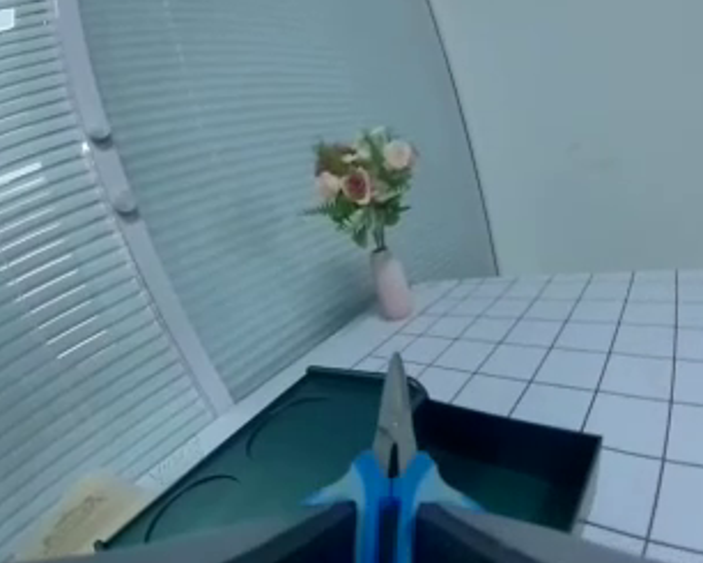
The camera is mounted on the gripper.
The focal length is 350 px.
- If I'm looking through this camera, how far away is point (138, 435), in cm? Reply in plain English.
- Somewhere near 44.2 centimeters.
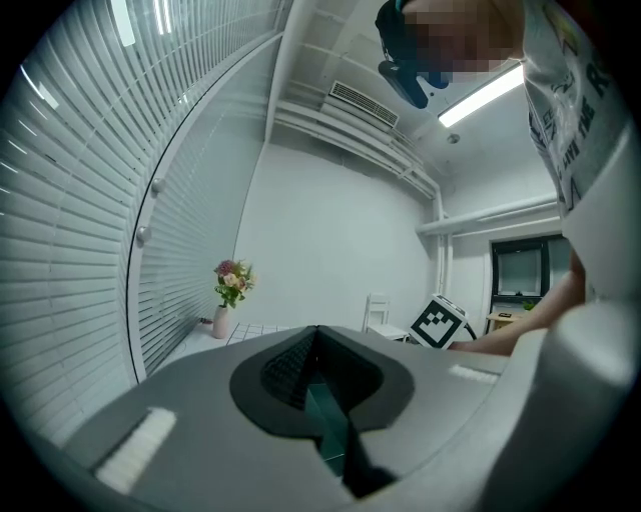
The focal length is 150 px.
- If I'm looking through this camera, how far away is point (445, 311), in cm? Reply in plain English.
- Somewhere near 16.5 centimeters.
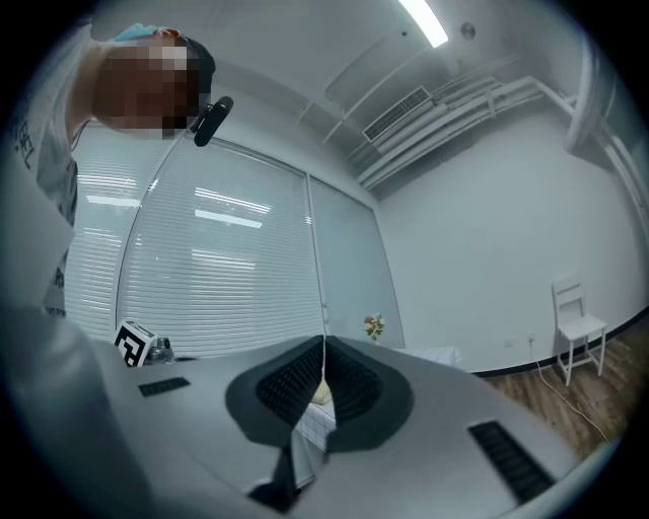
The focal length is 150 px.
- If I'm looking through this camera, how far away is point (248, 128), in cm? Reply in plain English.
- Somewhere near 107.8 centimeters.
